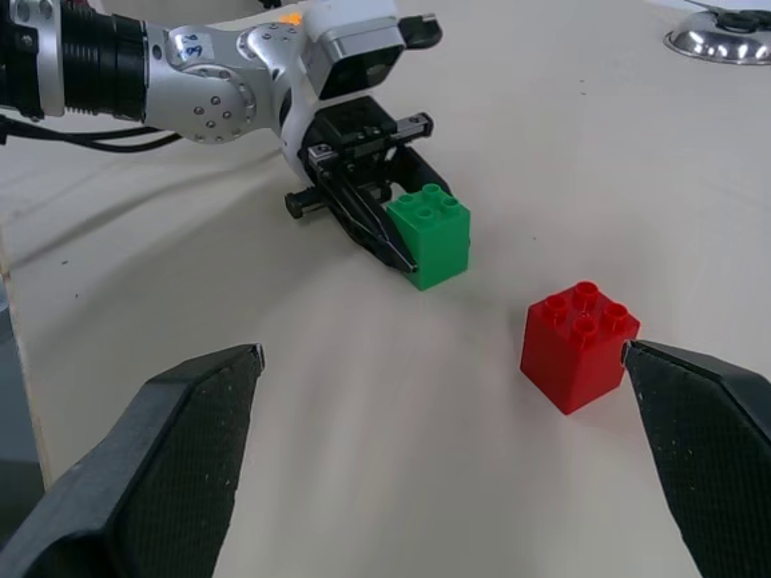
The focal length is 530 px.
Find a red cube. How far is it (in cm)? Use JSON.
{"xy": [577, 345], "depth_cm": 19.4}
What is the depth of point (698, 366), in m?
0.08
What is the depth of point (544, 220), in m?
0.32
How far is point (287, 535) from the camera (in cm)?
18.7
